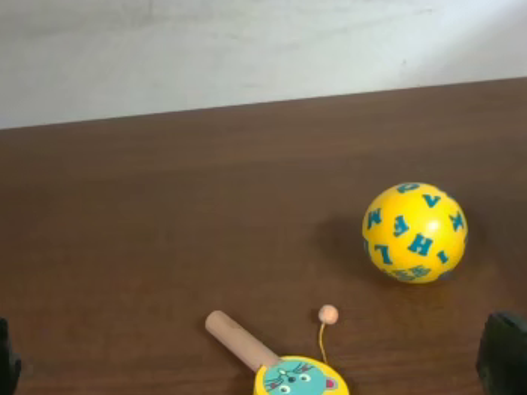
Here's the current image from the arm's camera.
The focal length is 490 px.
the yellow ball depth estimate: 30 cm
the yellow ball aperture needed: 6 cm
